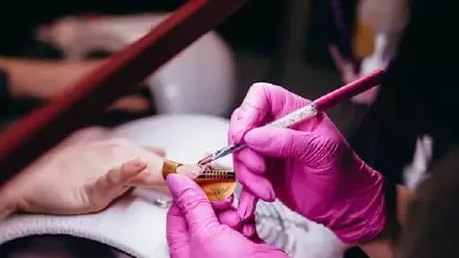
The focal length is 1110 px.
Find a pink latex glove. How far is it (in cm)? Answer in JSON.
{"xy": [304, 167], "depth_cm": 88.1}
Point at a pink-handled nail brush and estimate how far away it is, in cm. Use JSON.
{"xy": [309, 110], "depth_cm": 85.6}
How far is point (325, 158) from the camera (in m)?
0.876
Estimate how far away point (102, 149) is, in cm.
97.3
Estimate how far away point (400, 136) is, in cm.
89.1
